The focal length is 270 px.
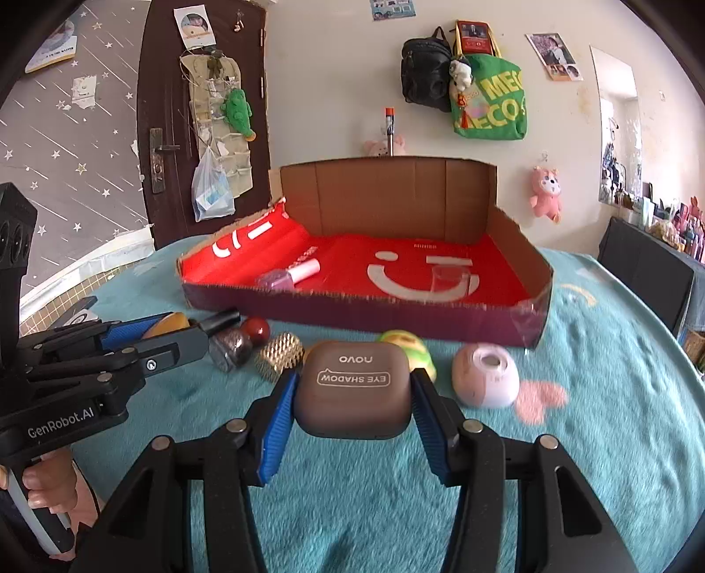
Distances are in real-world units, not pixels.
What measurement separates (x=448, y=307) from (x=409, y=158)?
288 millimetres

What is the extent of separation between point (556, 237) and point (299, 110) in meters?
1.434

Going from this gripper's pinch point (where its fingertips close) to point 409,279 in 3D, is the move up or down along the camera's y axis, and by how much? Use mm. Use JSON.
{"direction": "up", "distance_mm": 67}

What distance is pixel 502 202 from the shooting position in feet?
3.382

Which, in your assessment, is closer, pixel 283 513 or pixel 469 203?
pixel 283 513

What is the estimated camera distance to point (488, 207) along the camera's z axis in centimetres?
35.5

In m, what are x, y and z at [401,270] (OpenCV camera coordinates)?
(0.059, -0.043, 0.326)

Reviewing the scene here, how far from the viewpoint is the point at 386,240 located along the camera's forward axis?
42.5cm

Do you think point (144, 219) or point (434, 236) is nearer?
point (434, 236)

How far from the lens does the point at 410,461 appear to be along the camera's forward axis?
12.5 cm

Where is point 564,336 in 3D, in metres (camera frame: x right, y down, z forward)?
(0.199, 0.029, 0.196)

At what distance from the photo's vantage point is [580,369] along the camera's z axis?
159 mm

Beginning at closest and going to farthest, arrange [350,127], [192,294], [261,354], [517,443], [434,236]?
[517,443] → [261,354] → [192,294] → [434,236] → [350,127]

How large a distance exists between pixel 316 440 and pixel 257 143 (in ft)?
4.822

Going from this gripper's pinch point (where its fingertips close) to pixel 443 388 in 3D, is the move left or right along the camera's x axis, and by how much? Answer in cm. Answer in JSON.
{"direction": "right", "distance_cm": 5.9}

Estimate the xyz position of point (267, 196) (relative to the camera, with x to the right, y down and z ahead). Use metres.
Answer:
(-0.481, -0.610, 1.367)

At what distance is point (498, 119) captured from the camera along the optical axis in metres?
0.744

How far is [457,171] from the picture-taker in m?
0.346

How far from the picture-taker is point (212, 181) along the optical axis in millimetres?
881

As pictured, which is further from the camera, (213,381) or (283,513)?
(213,381)

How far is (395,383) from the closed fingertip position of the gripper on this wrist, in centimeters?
3.2

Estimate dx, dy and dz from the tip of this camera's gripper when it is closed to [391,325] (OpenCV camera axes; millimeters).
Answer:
(29, -21, 80)

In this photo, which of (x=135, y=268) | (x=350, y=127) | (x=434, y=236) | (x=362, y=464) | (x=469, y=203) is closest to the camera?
(x=362, y=464)

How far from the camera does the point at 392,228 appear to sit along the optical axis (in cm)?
42.4

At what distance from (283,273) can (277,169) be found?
0.248 m

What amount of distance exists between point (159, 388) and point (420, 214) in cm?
40.7

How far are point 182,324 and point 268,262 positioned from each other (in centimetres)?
23.8
